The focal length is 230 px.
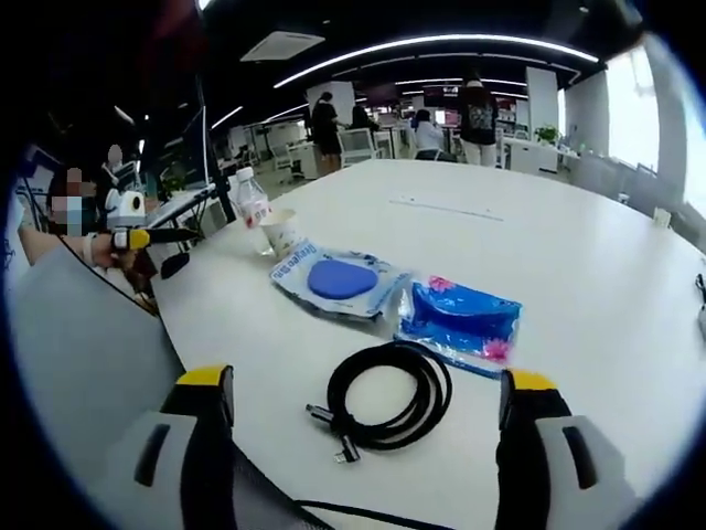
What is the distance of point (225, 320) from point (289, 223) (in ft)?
0.61

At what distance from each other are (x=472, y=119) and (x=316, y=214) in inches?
93.62

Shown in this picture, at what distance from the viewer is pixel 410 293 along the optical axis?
25.6 centimetres

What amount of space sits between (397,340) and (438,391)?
0.233 ft

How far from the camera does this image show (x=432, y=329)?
0.777ft

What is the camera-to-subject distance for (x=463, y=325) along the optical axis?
225 millimetres

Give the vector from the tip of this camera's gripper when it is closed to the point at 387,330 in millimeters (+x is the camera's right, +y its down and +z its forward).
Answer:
(16, 14, 129)

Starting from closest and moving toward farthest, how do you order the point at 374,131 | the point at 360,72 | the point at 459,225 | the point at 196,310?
1. the point at 196,310
2. the point at 459,225
3. the point at 374,131
4. the point at 360,72

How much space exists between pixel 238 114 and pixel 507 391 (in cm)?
634.1

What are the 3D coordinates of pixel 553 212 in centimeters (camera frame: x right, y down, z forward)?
(50.9, -15.3, 45.8)

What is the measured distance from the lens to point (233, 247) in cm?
50.7

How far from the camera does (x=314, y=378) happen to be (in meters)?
0.22

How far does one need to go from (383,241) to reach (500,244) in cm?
21.7

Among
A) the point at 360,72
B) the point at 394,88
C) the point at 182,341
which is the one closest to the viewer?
the point at 182,341

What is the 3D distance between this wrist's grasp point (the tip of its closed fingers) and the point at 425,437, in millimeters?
97

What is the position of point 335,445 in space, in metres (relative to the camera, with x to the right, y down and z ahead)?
(-0.023, 0.150, 0.156)

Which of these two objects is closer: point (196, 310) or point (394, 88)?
point (196, 310)

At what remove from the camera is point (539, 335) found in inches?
8.15

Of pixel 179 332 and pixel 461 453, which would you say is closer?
pixel 461 453

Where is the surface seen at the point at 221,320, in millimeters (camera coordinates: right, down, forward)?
(-215, 78, 301)

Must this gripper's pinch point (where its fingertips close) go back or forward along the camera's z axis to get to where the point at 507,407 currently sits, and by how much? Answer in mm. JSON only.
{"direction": "back", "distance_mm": 59}

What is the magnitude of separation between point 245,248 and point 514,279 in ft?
1.75

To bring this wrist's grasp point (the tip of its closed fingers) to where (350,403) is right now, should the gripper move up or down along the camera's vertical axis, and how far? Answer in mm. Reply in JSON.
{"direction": "down", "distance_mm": 68}

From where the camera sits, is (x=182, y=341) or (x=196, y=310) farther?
(x=196, y=310)

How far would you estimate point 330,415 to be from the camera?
0.538 ft

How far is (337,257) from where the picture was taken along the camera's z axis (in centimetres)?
38.2

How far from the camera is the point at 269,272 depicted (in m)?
0.39
